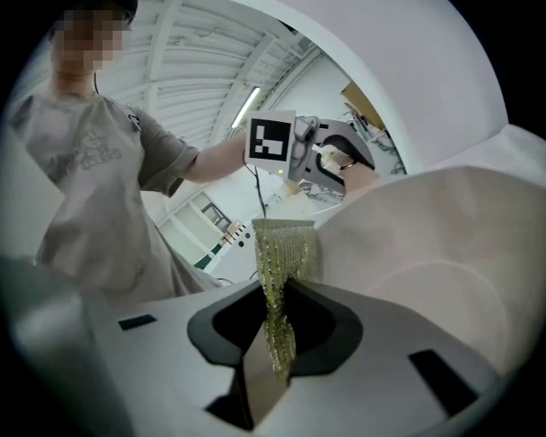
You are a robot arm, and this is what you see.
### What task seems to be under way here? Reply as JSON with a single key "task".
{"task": "holding a sparkly greenish-gold piece of material with a gripper near a pale rounded surface, possibly to wipe or scrub it"}

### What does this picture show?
A wide-angle view from a gripper holding a sparkly greenish-gold piece of material beside a large pale rounded surface, with a person in a grey T-shirt holding another device with a black-and-white marker.

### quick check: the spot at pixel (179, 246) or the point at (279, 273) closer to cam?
the point at (279, 273)

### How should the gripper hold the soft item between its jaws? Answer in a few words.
Pinch it firmly so it doesn't slip.

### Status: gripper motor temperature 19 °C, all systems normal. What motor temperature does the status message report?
The gripper motor temperature is reported as 19 °C.

